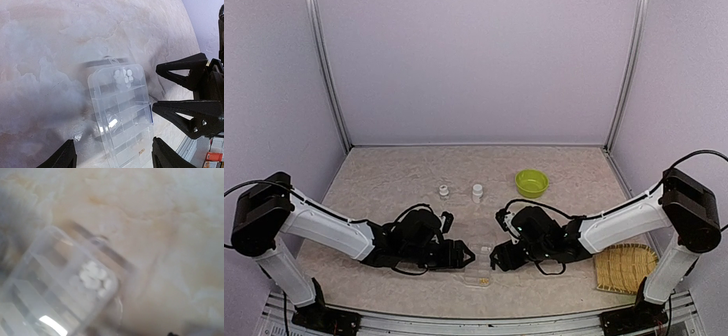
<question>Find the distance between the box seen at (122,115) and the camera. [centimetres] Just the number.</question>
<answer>14.3</answer>
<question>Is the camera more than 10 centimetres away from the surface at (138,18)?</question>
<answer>Yes</answer>
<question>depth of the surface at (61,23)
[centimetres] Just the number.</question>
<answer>10.8</answer>
